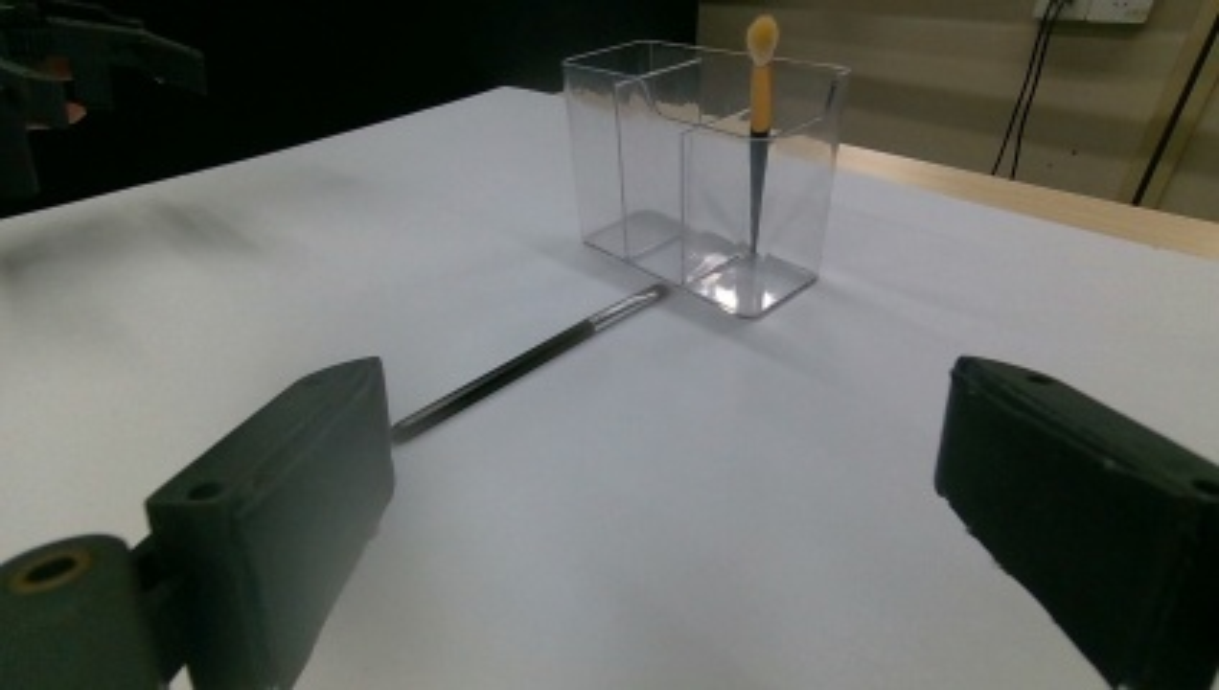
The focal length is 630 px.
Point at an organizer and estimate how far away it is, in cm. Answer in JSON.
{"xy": [654, 159], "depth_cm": 28.6}
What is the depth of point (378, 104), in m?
1.06
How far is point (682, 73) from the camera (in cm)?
30.9
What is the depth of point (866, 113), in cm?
150.1
